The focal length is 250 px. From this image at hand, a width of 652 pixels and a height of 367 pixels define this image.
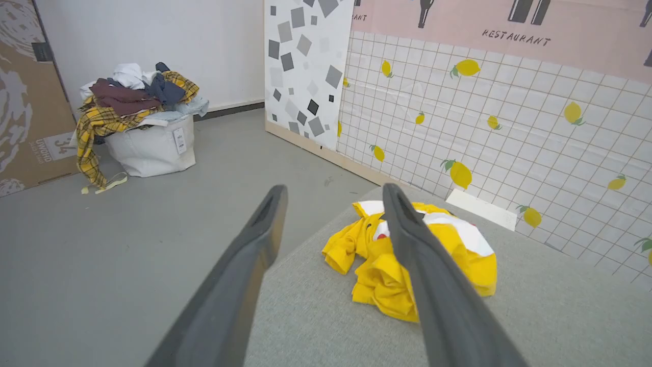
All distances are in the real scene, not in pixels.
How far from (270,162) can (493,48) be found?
1.027 meters

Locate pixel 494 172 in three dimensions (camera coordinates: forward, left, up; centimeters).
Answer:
(84.8, -58.1, 3.9)

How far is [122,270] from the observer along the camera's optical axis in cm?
71.8

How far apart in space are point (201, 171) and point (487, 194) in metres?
1.217

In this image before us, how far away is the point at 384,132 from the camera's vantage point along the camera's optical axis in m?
1.054

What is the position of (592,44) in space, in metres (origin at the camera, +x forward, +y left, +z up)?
(0.583, -0.682, 0.356)

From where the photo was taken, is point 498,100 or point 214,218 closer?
point 498,100

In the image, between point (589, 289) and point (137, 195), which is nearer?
point (589, 289)

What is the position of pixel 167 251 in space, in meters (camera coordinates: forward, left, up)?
(0.788, 0.505, -0.218)

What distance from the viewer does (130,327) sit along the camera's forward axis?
1.947 feet

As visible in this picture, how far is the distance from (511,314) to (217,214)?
919 mm

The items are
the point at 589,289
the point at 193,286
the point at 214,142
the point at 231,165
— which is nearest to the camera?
the point at 589,289

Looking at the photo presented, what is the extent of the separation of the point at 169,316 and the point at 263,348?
20.65 inches

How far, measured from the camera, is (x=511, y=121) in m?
0.762

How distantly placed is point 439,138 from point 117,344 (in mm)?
1116

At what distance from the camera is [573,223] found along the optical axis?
0.760 meters

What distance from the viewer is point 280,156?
1.367 metres

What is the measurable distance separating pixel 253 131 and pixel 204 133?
303mm

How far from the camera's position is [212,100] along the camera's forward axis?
1.646 m

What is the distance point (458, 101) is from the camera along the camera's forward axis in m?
0.832

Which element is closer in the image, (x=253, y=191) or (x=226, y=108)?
(x=253, y=191)

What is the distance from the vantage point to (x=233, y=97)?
175.9 centimetres

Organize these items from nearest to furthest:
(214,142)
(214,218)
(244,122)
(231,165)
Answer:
(214,218)
(231,165)
(214,142)
(244,122)
